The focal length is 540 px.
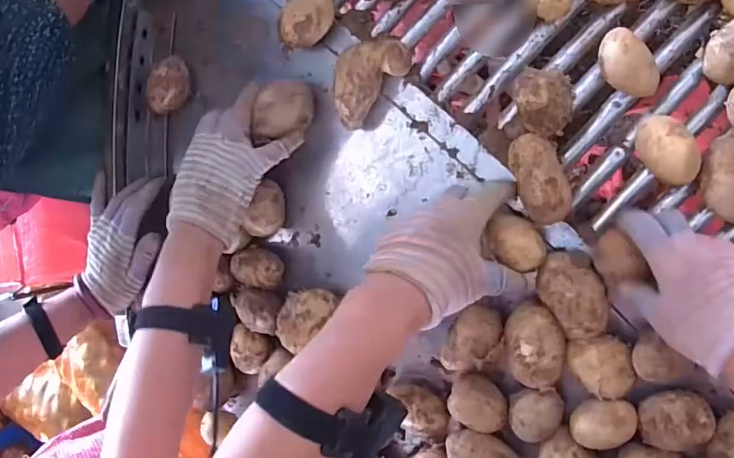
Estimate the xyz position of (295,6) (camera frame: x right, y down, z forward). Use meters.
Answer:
(-0.074, -0.209, 0.472)

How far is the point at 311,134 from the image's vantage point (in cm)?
54.6

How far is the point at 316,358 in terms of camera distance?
1.112 feet

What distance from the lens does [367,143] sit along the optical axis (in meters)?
0.516

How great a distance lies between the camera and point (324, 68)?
0.522 metres

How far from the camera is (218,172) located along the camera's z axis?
0.478m

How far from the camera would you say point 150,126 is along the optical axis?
60.1 centimetres

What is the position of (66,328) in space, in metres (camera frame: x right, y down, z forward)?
(-0.355, 0.100, 0.542)

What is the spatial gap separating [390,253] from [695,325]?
22.8cm

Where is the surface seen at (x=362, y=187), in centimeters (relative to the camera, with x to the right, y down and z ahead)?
(-0.5, -4.1, 52.0)

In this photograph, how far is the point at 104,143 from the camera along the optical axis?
1.903ft

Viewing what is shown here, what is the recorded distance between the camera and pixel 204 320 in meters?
0.478

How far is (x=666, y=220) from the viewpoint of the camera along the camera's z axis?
14.36 inches
